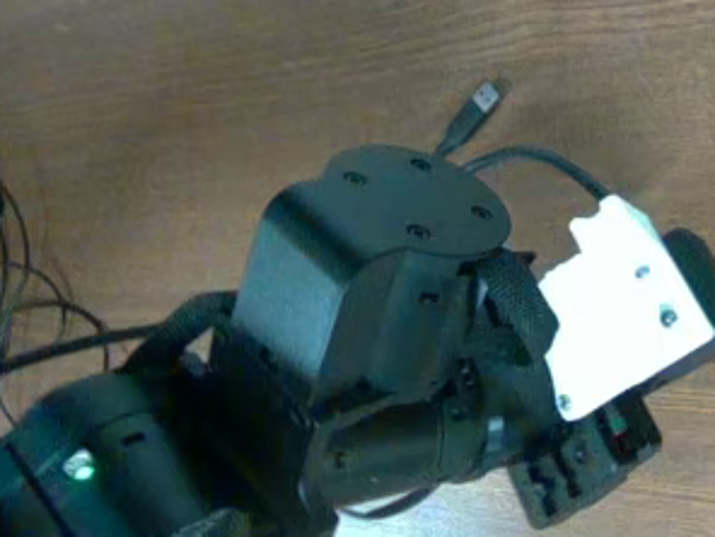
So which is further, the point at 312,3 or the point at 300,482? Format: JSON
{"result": "point at 312,3"}

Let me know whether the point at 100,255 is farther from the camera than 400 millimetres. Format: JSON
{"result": true}

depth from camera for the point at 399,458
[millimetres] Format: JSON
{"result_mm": 261}

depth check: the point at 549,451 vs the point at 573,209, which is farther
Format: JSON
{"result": "point at 573,209"}

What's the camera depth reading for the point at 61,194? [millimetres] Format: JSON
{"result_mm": 698}

